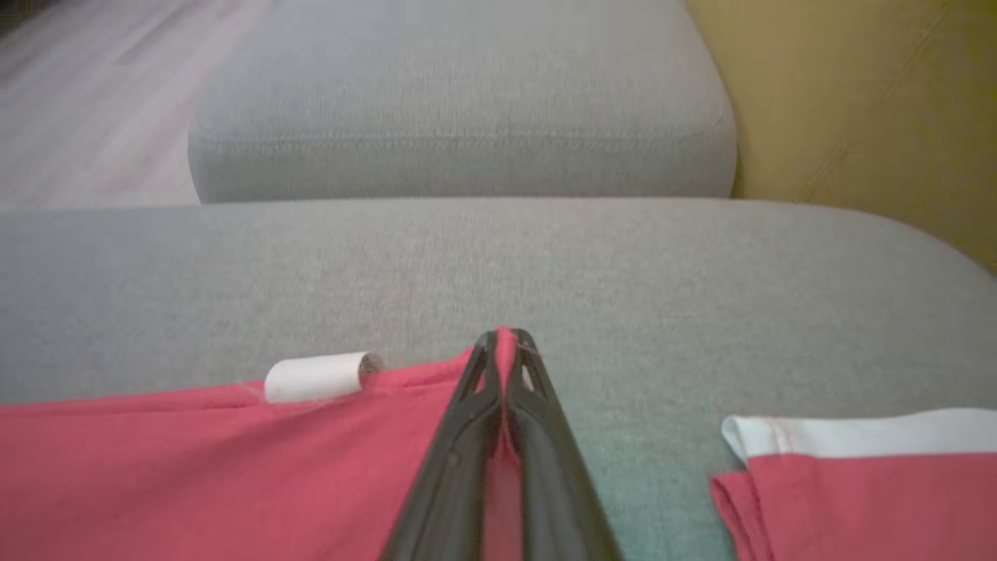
Query: If I push the white tag at column 320, row 376 from its right side, will it move toward the centre or away from the centre of the photo?
(A) away from the centre
(B) toward the centre
Result: A
Query: Moving the white tag at column 320, row 376 away from the photo's centre by pulling: which side is the puller on, left or right?
(A) left
(B) right
Result: A
Query: One statement says the red garment at column 202, row 474 is right of the image centre; another says it is left. Which should be accepted, the second or the first?
(A) the second
(B) the first
Result: A
